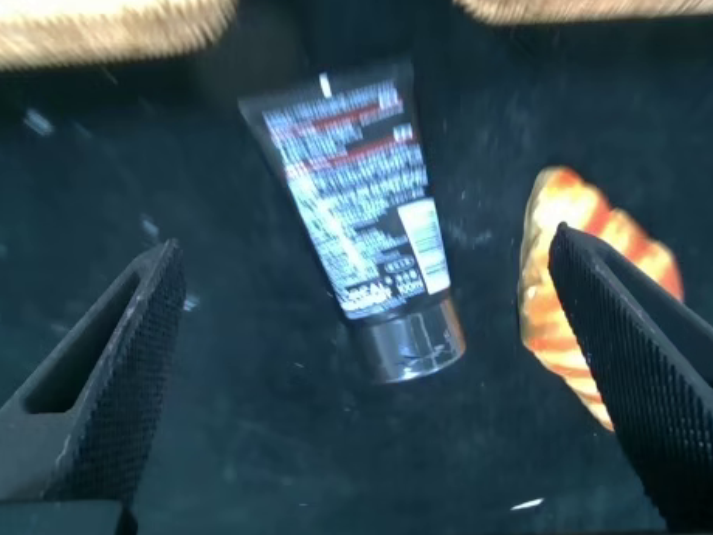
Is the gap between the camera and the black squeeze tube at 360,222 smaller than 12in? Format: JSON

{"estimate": true}

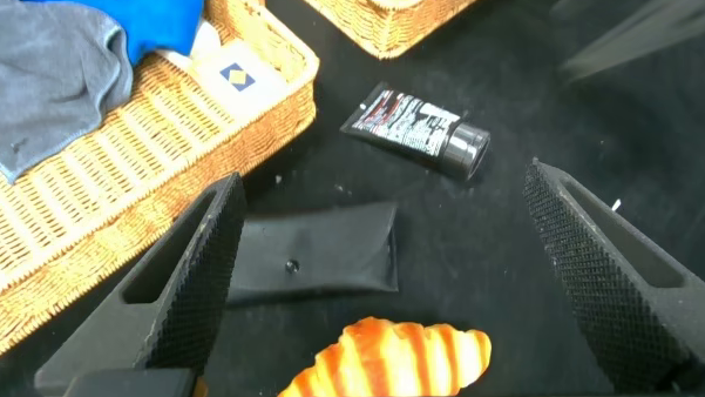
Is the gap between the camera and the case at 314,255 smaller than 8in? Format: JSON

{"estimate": false}

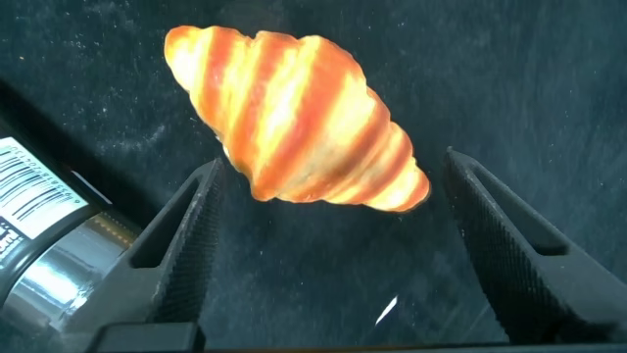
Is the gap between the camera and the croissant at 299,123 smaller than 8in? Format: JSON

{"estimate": true}

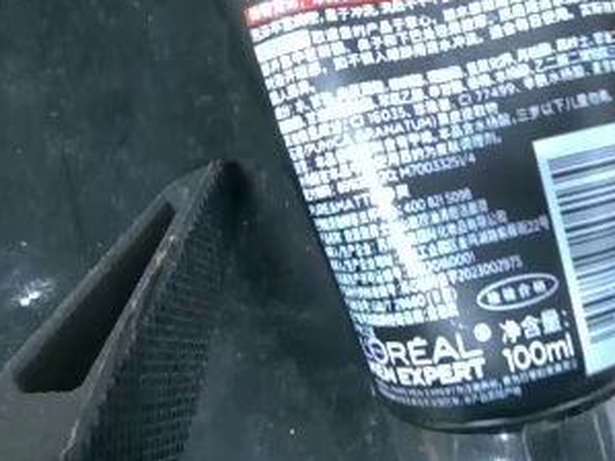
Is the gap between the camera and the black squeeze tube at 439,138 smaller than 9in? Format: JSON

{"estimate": true}

